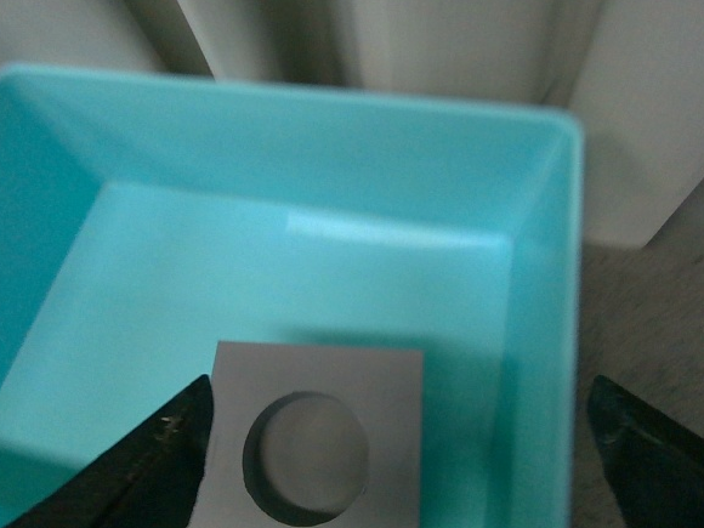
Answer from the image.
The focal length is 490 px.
How far is the point at (x=221, y=196) from where the picture was taken?
A: 34.2 centimeters B: 16.5 centimeters
Answer: A
If I'm looking through this camera, how far away is the point at (x=482, y=205)?
A: 28.6 centimeters B: 6.5 centimeters C: 60.2 centimeters D: 13.6 centimeters
Answer: A
Let me know the depth of the point at (x=336, y=66).
A: 26.4 centimeters B: 56.5 centimeters
Answer: A
the point at (x=392, y=426) further from lens than the point at (x=651, y=481)
A: Yes B: No
Answer: A
Answer this for the image: the point at (x=123, y=518) closer to the camera than the point at (x=111, y=403)?
A: Yes B: No
Answer: A
How long would a straight line from the point at (x=111, y=403) to the point at (x=123, y=518) be?
A: 25.1 centimeters B: 53.6 centimeters
Answer: A
How far would I have to move to get from the point at (x=336, y=66) to the point at (x=221, y=196) in a straight line?
A: 22.6 centimeters B: 12.9 centimeters C: 39.4 centimeters
Answer: B
